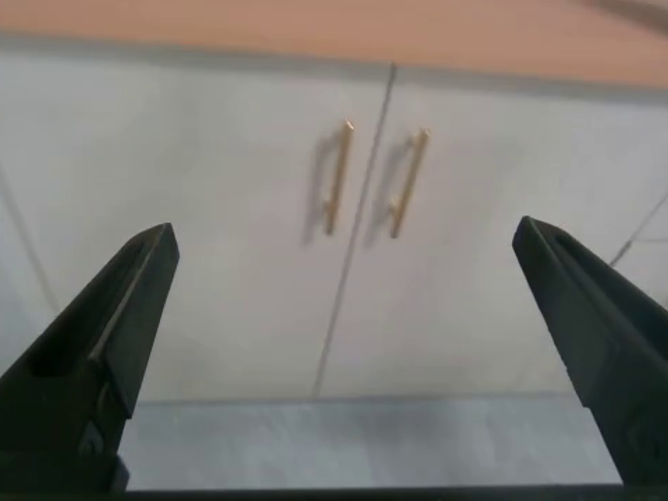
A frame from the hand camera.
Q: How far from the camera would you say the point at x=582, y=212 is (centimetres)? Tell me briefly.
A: About 62.0 cm from the camera.
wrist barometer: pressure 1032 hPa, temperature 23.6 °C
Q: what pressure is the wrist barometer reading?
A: it's reading 1032 hPa.
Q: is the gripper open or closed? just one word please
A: open
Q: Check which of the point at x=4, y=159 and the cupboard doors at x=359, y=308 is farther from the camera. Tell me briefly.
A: The cupboard doors at x=359, y=308 sits farther back.
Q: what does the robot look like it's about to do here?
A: probably open a cabinet
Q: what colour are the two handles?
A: the handles are gold.
